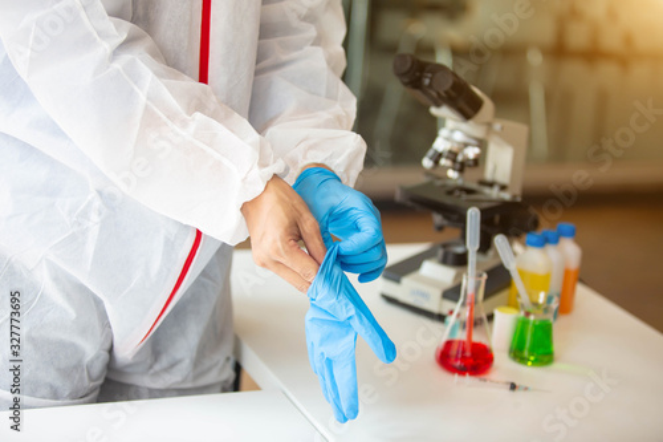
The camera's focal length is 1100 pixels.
**Question:** Give your best guess for how wide the syringe needle is.
**Answer:** 0.01m

**Question:** Quick question, how long is the syringe needle?
(A) 0.12m
(B) 0.08m
**Answer:** (A) 0.12m

**Question:** What's the camera's distance to the blue nitrile glove seen at x=340, y=336?
(A) 0.30m
(B) 0.76m
(C) 0.48m
(D) 1.21m
**Answer:** (D) 1.21m

**Question:** Estimate the microscope's real width, not how big it looks in the image.
(A) 0.29m
(B) 0.18m
**Answer:** (B) 0.18m

